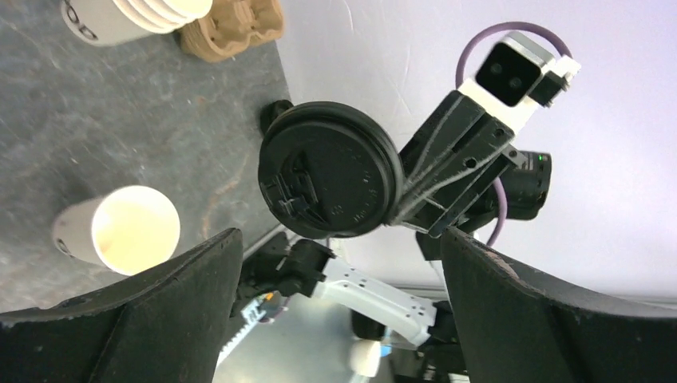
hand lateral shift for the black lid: left: 5 millimetres
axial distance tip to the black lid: 53 millimetres
